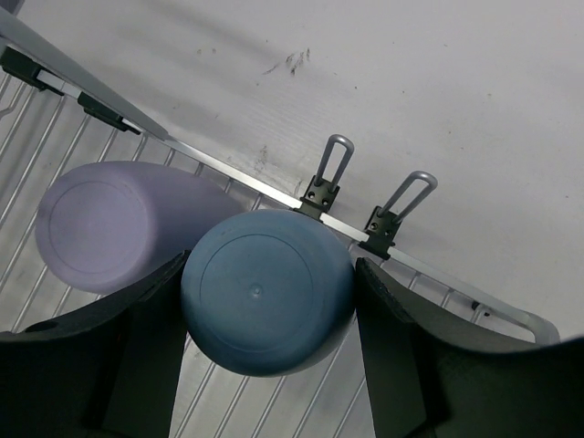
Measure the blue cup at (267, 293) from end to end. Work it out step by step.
Actual size ≈ 5.6 cm
Edge pixels: (182, 293), (351, 293)
Size in the image = 351 - 182 = 169 px
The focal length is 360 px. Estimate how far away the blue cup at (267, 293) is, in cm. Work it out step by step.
Depth = focal length · actual size / size in the image = 360 · 5.6 / 169 = 11.9 cm
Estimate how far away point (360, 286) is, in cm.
12.8
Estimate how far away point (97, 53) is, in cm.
31.0
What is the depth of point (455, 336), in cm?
7.0
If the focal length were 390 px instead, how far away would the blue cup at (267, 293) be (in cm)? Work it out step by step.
Depth = focal length · actual size / size in the image = 390 · 5.6 / 169 = 12.9 cm
